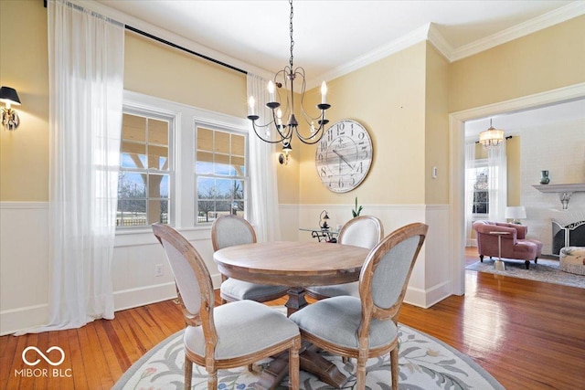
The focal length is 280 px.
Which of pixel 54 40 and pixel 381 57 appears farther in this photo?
pixel 381 57

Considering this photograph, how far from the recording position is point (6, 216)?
2.31 m

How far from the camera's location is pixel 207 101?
3.48 metres

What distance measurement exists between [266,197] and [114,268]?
6.19 feet

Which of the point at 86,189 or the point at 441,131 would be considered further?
the point at 441,131

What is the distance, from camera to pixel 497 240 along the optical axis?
5.04m

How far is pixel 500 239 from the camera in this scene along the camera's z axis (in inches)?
195

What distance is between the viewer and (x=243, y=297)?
200cm

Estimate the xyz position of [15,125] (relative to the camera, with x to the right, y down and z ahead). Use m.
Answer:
(-2.25, -0.57, 2.31)

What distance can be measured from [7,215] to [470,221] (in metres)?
8.74

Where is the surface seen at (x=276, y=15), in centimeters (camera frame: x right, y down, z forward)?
(-16, -175, 277)

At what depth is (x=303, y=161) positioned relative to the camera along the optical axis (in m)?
4.44

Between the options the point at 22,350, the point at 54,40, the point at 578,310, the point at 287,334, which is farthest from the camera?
the point at 578,310

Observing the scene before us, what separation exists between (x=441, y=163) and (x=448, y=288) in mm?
1500

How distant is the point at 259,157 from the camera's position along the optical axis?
12.5ft

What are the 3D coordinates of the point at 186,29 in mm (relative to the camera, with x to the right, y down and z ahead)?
(-1134, -1762, 3016)

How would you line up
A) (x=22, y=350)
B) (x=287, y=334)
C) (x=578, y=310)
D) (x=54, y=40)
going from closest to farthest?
(x=287, y=334), (x=22, y=350), (x=54, y=40), (x=578, y=310)

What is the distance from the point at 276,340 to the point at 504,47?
3.68 meters

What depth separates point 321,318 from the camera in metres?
1.53

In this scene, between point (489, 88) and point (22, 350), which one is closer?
point (22, 350)

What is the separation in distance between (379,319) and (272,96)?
160 centimetres

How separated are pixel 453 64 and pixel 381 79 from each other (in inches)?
35.1

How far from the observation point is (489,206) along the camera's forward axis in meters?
7.07
